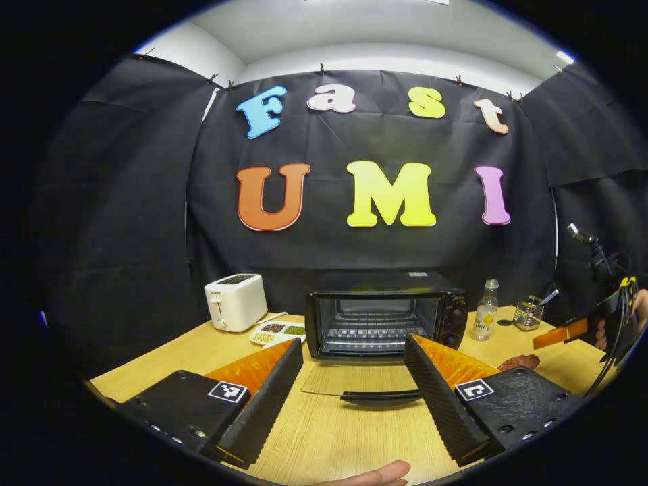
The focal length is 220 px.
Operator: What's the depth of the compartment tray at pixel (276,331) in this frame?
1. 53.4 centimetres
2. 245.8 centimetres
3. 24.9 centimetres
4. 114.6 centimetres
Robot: 1.
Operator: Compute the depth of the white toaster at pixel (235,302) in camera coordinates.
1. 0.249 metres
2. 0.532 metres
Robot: 2.
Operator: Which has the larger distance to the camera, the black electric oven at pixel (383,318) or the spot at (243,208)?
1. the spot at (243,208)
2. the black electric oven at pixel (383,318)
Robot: 1.
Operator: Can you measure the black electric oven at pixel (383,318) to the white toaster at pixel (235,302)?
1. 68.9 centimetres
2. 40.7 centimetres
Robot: 2.
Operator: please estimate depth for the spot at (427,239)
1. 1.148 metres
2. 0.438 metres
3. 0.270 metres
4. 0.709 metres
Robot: 4.
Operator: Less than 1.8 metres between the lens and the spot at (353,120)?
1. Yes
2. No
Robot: 1.
